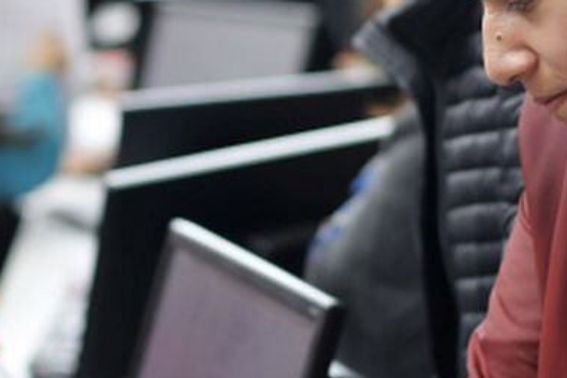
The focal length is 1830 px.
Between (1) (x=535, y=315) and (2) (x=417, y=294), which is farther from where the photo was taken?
(2) (x=417, y=294)

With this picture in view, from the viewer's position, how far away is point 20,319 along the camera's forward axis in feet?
10.5

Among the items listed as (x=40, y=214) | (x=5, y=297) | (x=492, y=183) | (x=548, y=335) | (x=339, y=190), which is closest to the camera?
(x=548, y=335)

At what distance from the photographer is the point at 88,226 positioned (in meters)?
3.80

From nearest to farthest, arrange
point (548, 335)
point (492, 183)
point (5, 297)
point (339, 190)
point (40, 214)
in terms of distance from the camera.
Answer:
1. point (548, 335)
2. point (492, 183)
3. point (339, 190)
4. point (5, 297)
5. point (40, 214)

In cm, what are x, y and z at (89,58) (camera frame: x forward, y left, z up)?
(546, 58, 39)

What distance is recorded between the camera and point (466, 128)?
73.2 inches

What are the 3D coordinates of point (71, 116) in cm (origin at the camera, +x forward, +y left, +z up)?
(474, 55, 19)

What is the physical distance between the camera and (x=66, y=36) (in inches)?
178

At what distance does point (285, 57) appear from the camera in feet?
12.3

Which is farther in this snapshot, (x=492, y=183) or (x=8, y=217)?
(x=8, y=217)

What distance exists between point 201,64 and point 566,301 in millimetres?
2578

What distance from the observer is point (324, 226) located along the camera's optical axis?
2458 millimetres

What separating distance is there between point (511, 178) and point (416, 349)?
0.37 m

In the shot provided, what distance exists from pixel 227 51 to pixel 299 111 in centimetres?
102

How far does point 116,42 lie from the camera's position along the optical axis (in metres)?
5.77

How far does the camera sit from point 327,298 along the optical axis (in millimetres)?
1688

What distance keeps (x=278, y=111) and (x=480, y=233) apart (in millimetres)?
1092

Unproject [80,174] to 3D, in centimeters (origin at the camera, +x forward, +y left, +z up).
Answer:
(436, 48, 4)

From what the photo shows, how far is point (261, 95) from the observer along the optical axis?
9.35ft

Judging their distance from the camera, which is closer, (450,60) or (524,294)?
(524,294)

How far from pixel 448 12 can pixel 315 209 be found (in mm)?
663

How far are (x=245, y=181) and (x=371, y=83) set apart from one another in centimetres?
73
